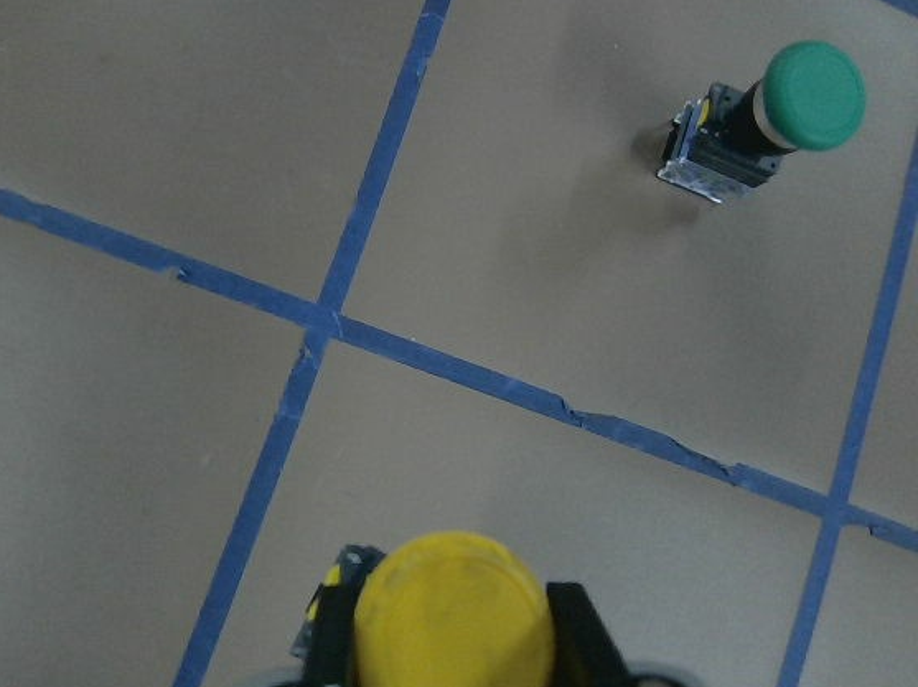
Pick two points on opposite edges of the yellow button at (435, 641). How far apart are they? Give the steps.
Real size ≈ 3.5 cm
Edge pixels: (356, 641), (552, 641)
Size in the image = 552 - 356 = 196 px
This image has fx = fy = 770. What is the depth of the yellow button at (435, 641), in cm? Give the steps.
Distance = focal length · real size / size in the image = 770 · 3.5 / 196 = 13.8 cm
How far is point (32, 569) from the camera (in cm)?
28.1
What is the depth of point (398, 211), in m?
0.312
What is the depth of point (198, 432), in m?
0.294
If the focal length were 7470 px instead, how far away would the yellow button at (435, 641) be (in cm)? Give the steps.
Distance = focal length · real size / size in the image = 7470 · 3.5 / 196 = 133.4 cm
